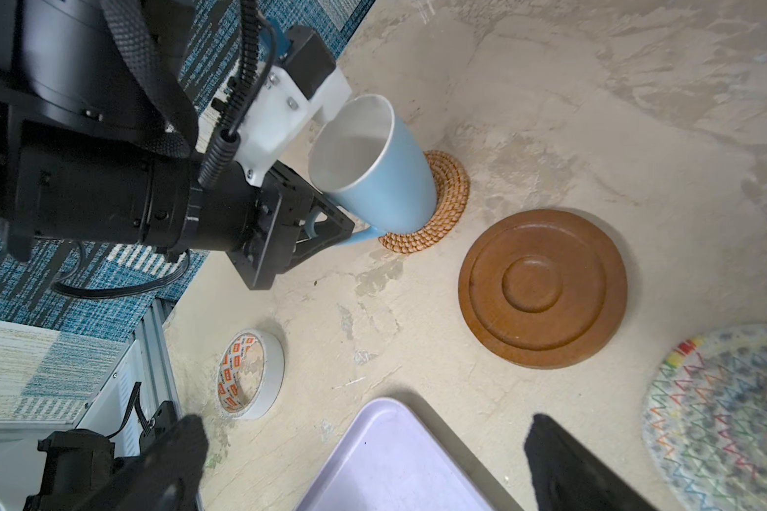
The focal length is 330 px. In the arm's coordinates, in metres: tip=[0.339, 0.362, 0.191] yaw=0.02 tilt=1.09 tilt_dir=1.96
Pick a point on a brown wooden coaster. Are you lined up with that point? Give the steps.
Brown wooden coaster: at (544, 276)
Spot straight below the gripper: (517, 447)
Offset right in the image ≈ 0.042 m
Offset up in the image ≈ 0.102 m
Image right, in the arm's axes = (cos(yaw), sin(yaw)) = (cos(0.02), sin(0.02)) = (1.000, 0.020)
Image up, in the arm's axes = (-sin(yaw), cos(yaw)) = (-0.020, 1.000)
Move = offset right × image right + offset up × image up = 0.042 × (1.000, 0.020) + 0.102 × (-0.020, 1.000) = (0.040, 0.103) m
Goal = tip + move = (0.339, 0.362) + (0.040, 0.103) = (0.379, 0.465) m
Length of the move = √(0.040² + 0.103²) = 0.110 m
Lined up (within 0.02 m)? 0.110 ≥ 0.02, so no
